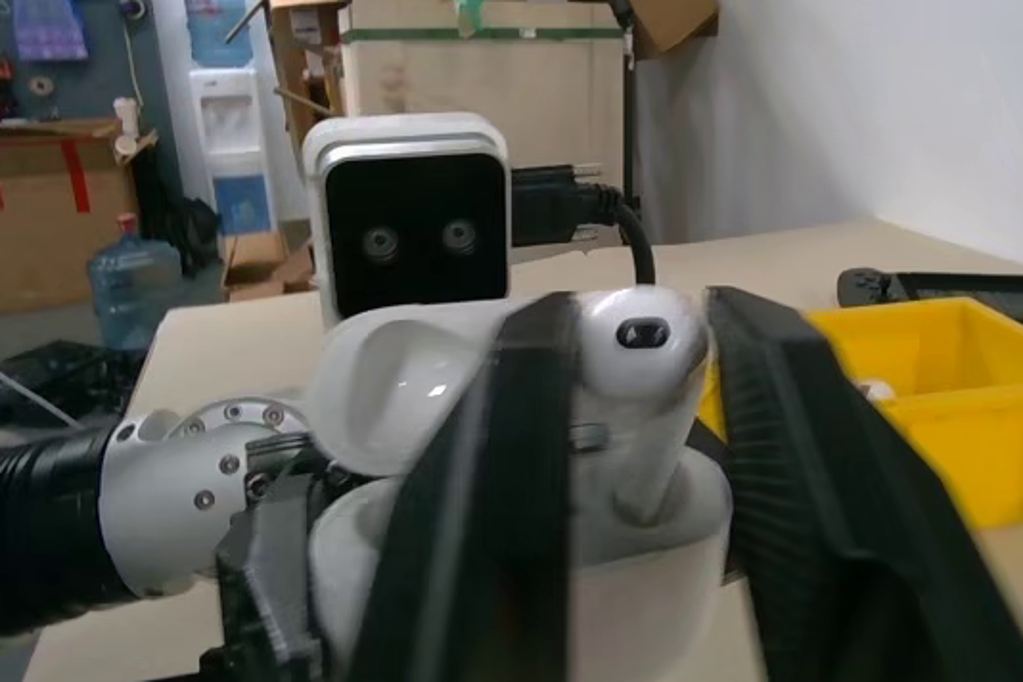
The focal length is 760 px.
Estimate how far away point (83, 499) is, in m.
0.215
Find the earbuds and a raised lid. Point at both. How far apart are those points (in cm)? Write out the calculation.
Earbuds: pixel (636, 345), depth ≈ 8.8 cm
Raised lid: pixel (395, 363), depth ≈ 10.5 cm
Difference in the image plane ≈ 3.3 cm
Depth difference = 10.5 − 8.8 = 1.7 cm
Total distance = √(difference in the image plane² + depth difference²) = √(3.3² + 1.7²) = 3.7 cm
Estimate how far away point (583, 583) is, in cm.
8.6
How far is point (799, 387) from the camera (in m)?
0.072
